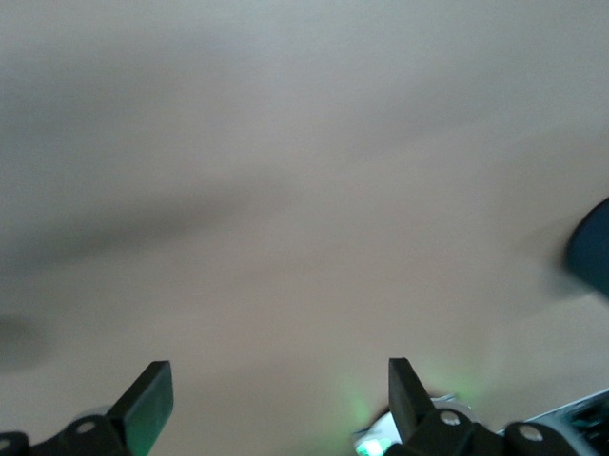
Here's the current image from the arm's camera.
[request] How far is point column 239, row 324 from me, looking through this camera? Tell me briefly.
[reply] In camera coordinates, point column 239, row 324 has a depth of 432mm.
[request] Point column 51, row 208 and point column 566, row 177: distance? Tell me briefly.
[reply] Going straight from point column 51, row 208 to point column 566, row 177 covers 547mm.
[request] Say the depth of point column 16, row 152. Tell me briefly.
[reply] From where the picture was taken, point column 16, row 152 is about 287mm away.
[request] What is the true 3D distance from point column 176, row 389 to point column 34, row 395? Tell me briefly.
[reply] As the crow flies, point column 176, row 389 to point column 34, row 395 is 152mm.
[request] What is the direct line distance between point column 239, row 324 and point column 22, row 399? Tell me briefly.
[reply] The estimated distance from point column 22, row 399 to point column 239, row 324 is 254mm.
